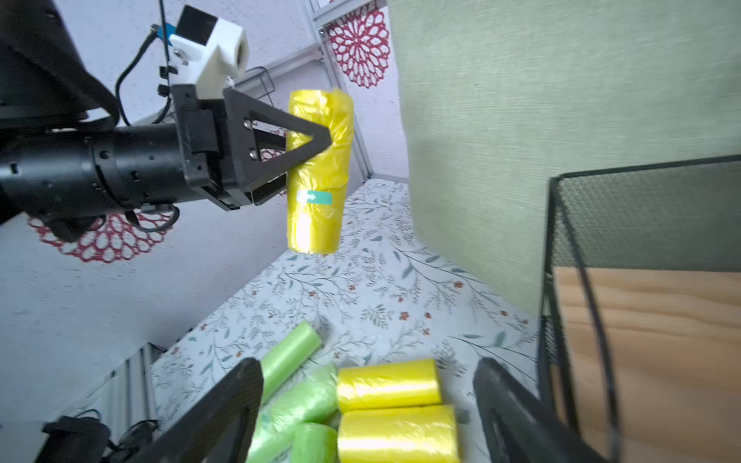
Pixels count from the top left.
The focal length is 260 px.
> Suppose a check flags an error unless the green roll at pixel (x=291, y=351) sits right of the gripper from the camera's view. Would the check pass?
no
> Should a stitched panorama frame go on the right or left edge to reveal more space on the green roll at pixel (x=291, y=351)'s side of the gripper?
left
